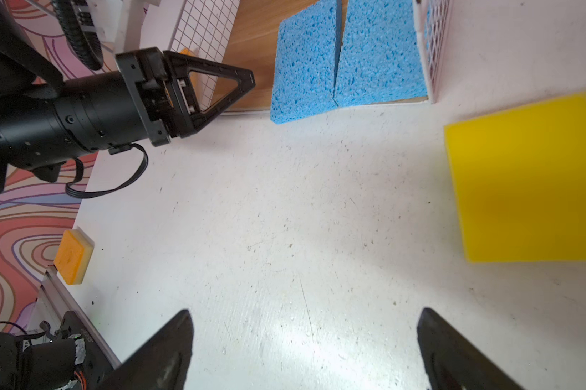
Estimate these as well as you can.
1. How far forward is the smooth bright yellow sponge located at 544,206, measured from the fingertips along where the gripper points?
roughly 4.7 cm
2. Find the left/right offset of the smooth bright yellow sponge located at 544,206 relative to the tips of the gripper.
right by 13.2 cm
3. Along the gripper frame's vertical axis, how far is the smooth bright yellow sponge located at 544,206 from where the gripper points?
up by 2.1 cm
